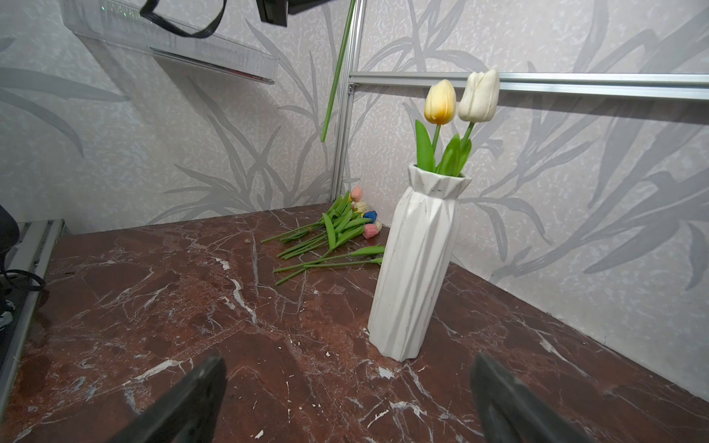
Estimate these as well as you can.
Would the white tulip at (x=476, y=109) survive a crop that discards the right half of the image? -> no
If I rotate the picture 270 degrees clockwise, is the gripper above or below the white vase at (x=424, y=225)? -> below
